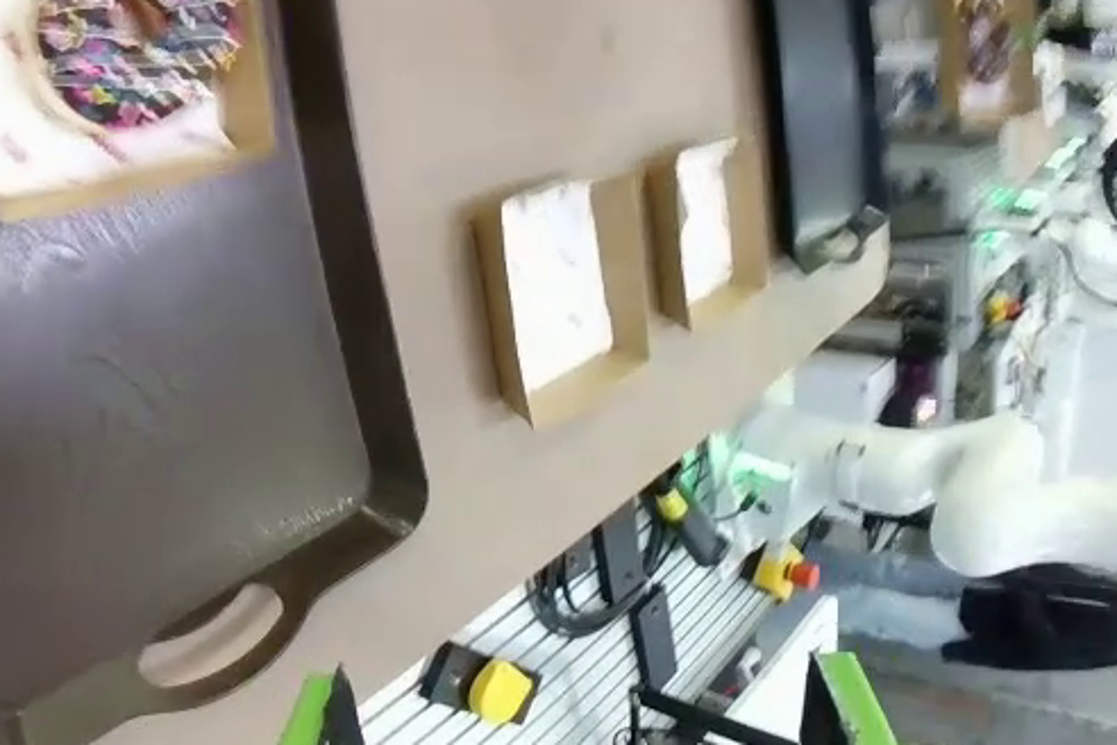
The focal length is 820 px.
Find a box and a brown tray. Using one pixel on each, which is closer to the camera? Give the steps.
Box: pixel (559, 246), depth ≈ 54.0 cm
Brown tray: pixel (144, 405), depth ≈ 33.2 cm
Depths: 33.2 < 54.0
Answer: brown tray
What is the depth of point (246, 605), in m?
0.386
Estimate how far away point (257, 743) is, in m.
0.407
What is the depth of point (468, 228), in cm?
47.5
